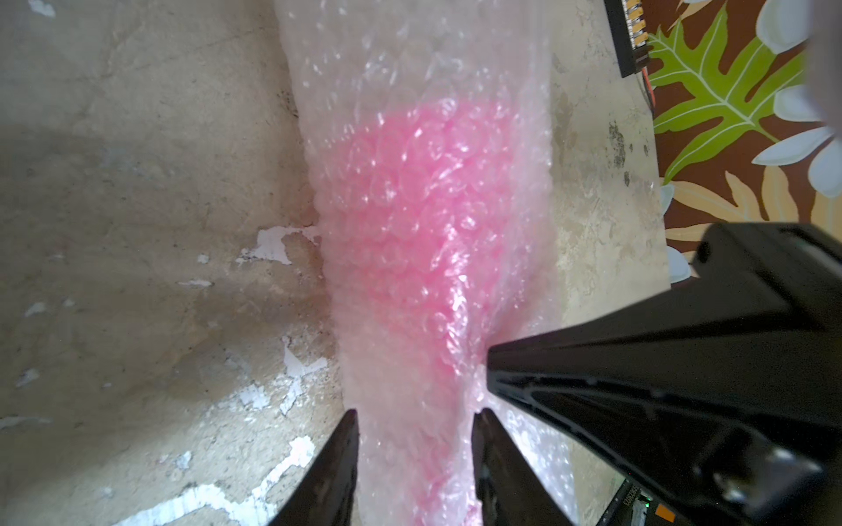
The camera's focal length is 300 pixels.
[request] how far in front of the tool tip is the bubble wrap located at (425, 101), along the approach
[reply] Approx. 4.0 centimeters.
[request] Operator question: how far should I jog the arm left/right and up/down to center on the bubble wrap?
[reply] 0.2 centimeters to the right; 8.8 centimeters up.
